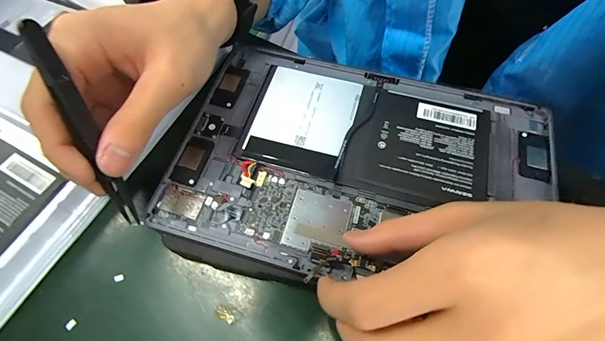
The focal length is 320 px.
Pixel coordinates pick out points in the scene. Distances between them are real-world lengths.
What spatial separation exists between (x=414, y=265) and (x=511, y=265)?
3.4cm

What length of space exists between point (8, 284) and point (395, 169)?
0.847 ft

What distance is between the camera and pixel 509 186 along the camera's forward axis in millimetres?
215

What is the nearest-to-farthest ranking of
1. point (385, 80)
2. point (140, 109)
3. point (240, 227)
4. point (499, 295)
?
point (499, 295) < point (140, 109) < point (240, 227) < point (385, 80)

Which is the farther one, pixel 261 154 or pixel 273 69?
pixel 273 69

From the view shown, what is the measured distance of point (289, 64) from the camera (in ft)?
0.873

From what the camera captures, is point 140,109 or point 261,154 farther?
point 261,154

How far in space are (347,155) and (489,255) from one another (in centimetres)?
12.0

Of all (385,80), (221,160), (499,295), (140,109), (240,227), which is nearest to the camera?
(499,295)

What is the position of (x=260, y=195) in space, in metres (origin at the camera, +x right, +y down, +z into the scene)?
(-0.028, 0.017, 0.214)

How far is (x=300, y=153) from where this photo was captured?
226 mm

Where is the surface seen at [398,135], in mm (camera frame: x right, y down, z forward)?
(71, -26, 233)

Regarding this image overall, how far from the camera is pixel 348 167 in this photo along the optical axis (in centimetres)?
22.1

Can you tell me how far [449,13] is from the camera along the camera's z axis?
0.216 meters

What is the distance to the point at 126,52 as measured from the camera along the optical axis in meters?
0.168

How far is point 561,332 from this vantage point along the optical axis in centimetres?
11.5

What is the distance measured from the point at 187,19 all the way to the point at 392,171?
164 millimetres

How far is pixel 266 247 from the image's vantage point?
19.8 centimetres

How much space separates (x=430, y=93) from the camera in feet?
0.816

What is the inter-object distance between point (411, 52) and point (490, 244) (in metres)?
0.181

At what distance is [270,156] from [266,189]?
0.025m

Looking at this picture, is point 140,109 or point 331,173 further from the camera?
point 331,173

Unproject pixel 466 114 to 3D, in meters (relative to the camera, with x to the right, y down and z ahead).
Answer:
(0.124, -0.043, 0.239)
